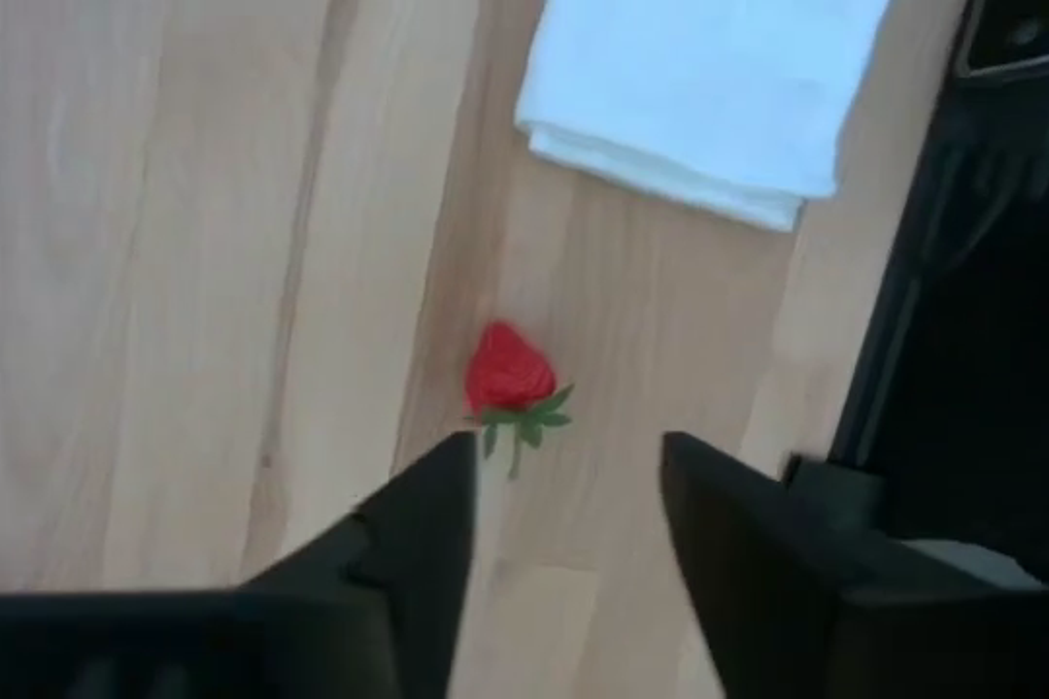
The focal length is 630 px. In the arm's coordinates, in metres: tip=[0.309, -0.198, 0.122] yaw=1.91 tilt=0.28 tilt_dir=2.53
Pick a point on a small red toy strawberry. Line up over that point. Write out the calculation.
Small red toy strawberry: at (515, 399)
Spot straight below the gripper: (472, 352)
Error right in the image ≈ 0.012 m
Error up in the image ≈ -0.013 m
Image right, in the arm's axes = (cos(yaw), sin(yaw)) = (cos(1.91), sin(1.91)) = (-0.333, 0.943)
Image up, in the arm's axes = (-sin(yaw), cos(yaw)) = (-0.943, -0.333)
Move = error right * image right + error up * image up = 0.012 * (-0.333, 0.943) + (-0.013) * (-0.943, -0.333) = (0.008, 0.016) m
Target = tip + move = (0.309, -0.198) + (0.008, 0.016) = (0.317, -0.182) m
Distance to move = sqrt(0.008^2 + 0.016^2) = 0.018 m
Lined up before the move (within 0.02 m)? 0.018 < 0.02, so yes
